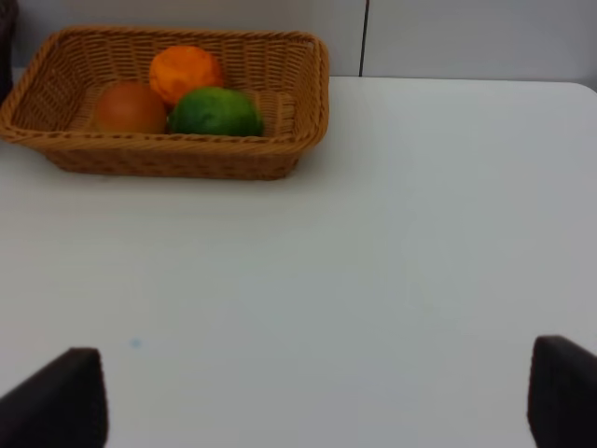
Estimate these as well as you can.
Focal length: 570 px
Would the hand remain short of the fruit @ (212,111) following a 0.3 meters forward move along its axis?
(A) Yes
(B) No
A
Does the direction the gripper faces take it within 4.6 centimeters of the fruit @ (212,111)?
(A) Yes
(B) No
B
